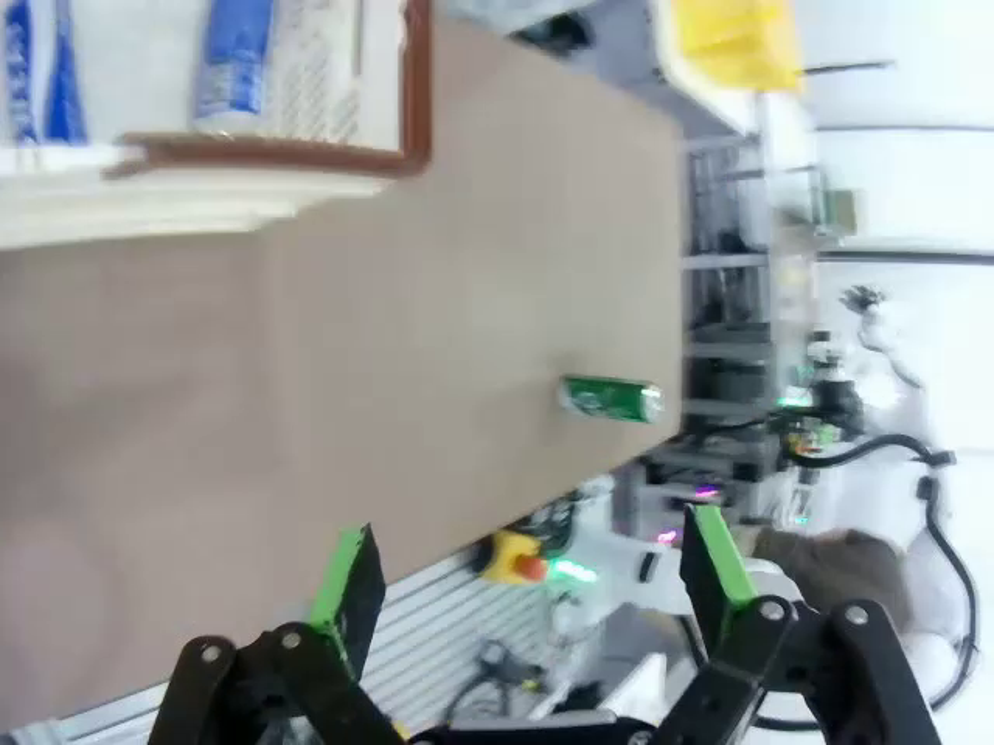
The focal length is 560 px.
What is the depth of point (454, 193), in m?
0.56
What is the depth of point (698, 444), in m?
2.81
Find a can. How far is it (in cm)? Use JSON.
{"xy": [609, 398], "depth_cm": 67.3}
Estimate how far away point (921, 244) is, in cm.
301.7
